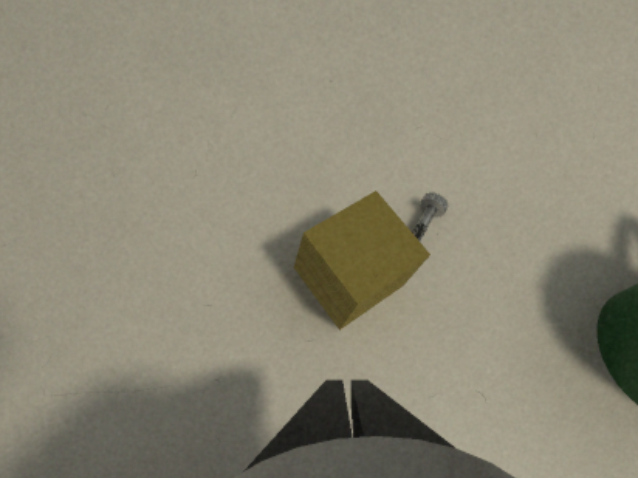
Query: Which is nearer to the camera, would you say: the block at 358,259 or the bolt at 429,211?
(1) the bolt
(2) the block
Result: 2
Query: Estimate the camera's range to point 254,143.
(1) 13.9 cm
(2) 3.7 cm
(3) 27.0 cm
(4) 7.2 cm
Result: 3
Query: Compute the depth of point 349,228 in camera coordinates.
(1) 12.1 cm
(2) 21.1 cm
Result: 2
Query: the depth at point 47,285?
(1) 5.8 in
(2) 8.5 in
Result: 2
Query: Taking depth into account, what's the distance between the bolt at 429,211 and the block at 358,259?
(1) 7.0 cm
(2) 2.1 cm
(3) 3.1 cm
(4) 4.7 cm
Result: 1
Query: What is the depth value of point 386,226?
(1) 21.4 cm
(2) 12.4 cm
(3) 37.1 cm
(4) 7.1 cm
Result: 1
